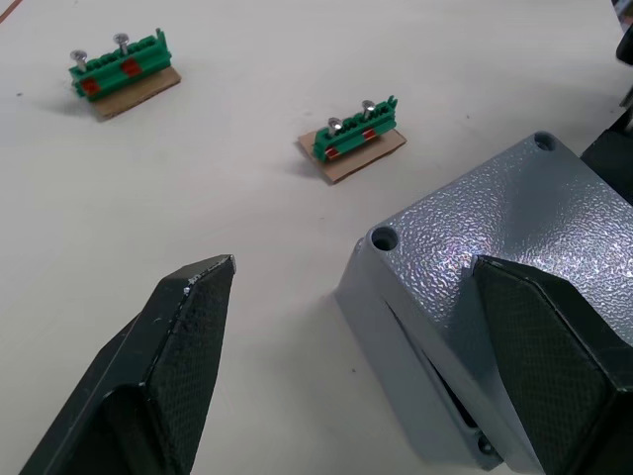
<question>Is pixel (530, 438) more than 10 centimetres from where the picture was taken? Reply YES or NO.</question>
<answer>NO</answer>
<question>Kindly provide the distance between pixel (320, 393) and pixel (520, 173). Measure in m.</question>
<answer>0.099 metres</answer>
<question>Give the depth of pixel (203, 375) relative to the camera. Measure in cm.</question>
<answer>7.7 centimetres</answer>
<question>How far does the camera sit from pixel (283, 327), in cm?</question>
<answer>14.6 centimetres</answer>
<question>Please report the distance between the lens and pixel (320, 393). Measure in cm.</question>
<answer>13.6 centimetres</answer>
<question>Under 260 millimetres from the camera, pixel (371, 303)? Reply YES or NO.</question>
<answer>YES</answer>
